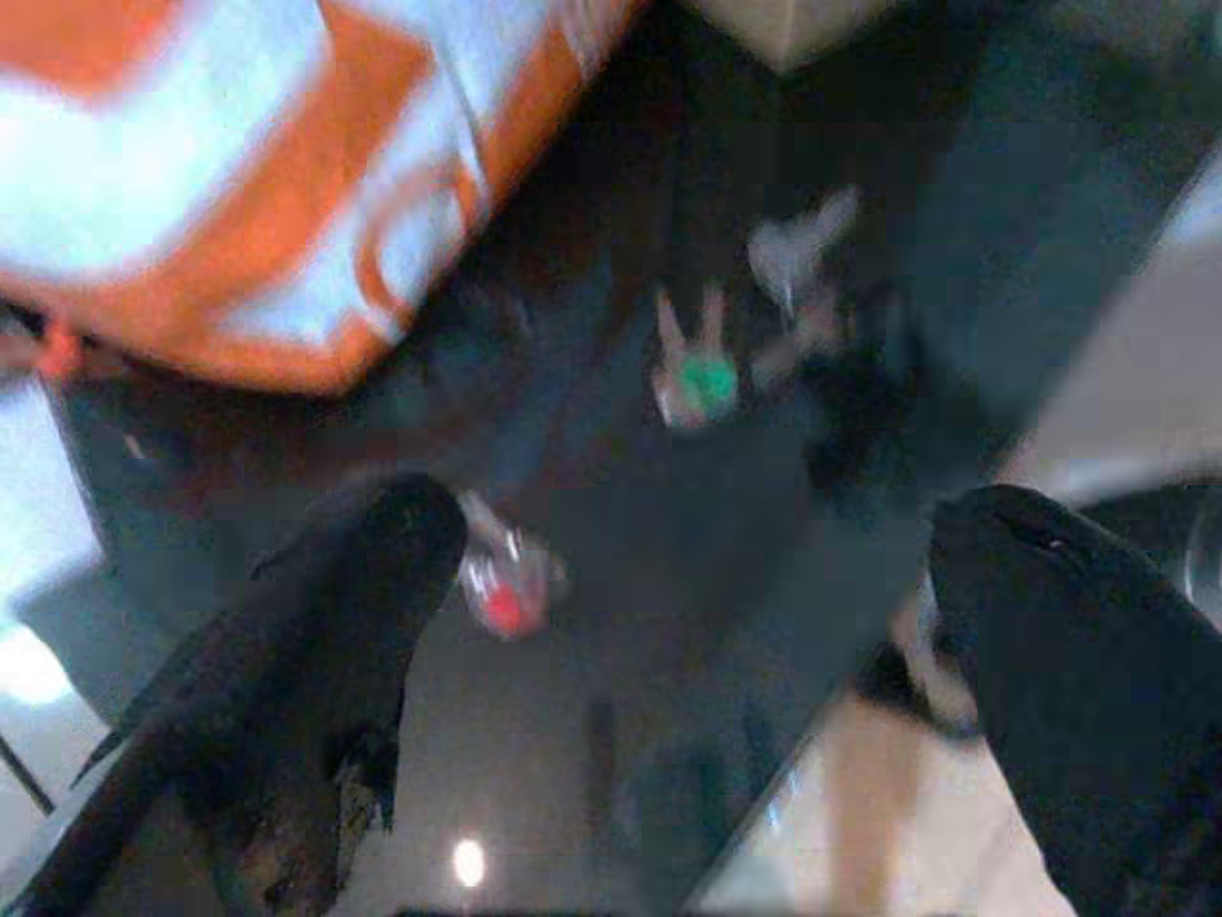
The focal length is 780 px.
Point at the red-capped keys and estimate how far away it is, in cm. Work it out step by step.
Pixel: (501, 583)
Endpoints: (468, 605), (521, 530)
Apparent size = √((521 − 468)² + (605 − 530)²) = 92 px
True size ≈ 3.1 cm
Depth = focal length × true size / apparent size = 780 × 3.1 / 92 = 26.3 cm
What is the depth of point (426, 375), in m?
0.292
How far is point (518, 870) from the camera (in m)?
0.236
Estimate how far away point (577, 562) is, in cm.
26.7
